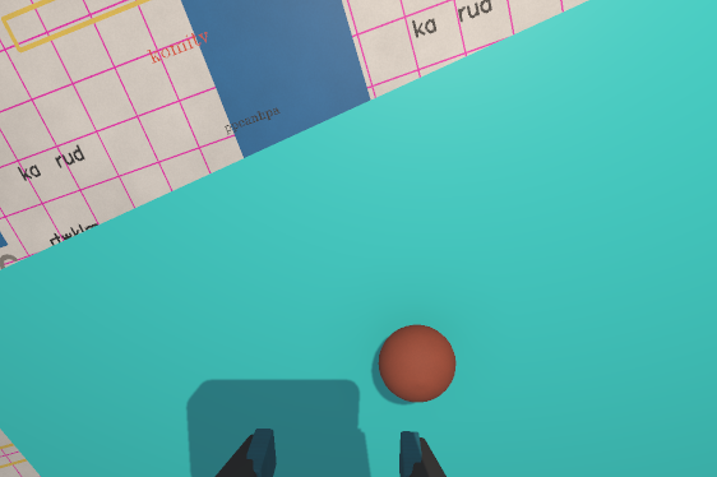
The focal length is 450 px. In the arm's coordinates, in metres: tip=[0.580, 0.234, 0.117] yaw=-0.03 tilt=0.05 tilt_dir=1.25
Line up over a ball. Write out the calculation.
Ball: pixel (417, 364)
Spot straight below the gripper: (350, 306)
Offset right in the image: about 0.033 m
Offset up in the image: about -0.014 m
Image right, in the arm's axes = (cos(yaw), sin(yaw)) = (cos(-0.03), sin(-0.03)) = (1.000, -0.030)
Image up, in the arm's axes = (-sin(yaw), cos(yaw)) = (0.030, 1.000)
Move = offset right * image right + offset up * image up = 0.033 * (1.000, -0.030) + (-0.014) * (0.030, 1.000) = (0.033, -0.015) m
Goal = tip + move = (0.580, 0.234) + (0.033, -0.015) = (0.613, 0.219) m
Distance to move = sqrt(0.033^2 + (-0.015)^2) = 0.036 m
Lined up before the move (within 0.02 m)? 0.036 >= 0.02, so no
